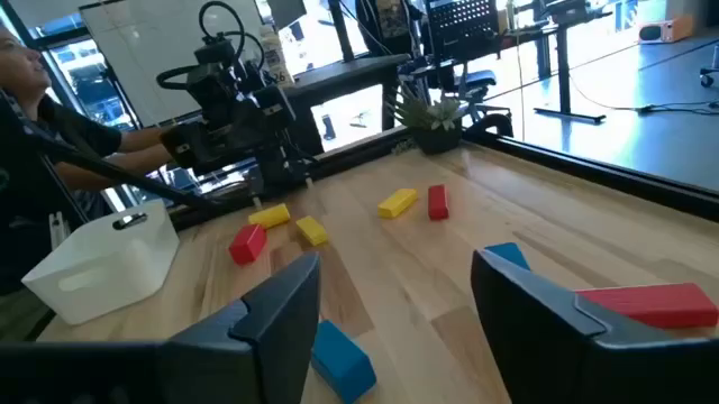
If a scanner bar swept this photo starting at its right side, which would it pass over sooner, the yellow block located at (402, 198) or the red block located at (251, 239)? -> The yellow block
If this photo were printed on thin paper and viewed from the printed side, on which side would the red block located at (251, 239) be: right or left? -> Left
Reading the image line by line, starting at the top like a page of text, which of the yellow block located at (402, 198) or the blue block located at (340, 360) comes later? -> The blue block
